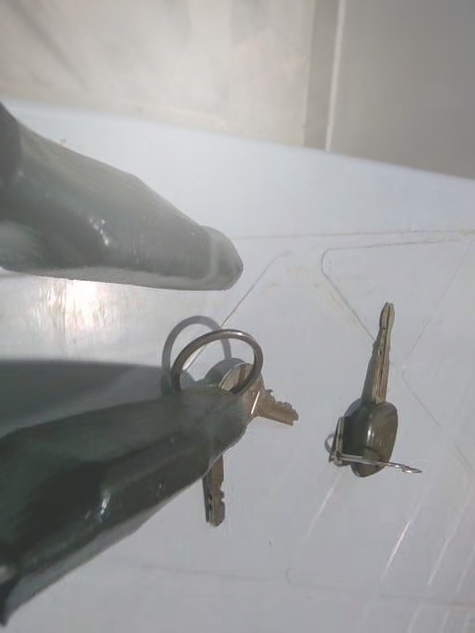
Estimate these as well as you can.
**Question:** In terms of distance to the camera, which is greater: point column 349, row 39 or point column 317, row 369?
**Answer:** point column 349, row 39

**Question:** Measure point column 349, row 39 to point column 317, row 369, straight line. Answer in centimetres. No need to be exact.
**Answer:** around 111cm

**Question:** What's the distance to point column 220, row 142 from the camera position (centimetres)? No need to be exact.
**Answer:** around 11cm

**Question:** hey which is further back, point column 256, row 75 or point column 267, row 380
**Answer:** point column 256, row 75

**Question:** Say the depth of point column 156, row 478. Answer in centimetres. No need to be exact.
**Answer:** around 6cm

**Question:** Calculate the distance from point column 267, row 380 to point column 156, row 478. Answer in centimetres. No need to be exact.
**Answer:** around 7cm

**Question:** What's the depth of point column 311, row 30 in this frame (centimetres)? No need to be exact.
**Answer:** around 104cm

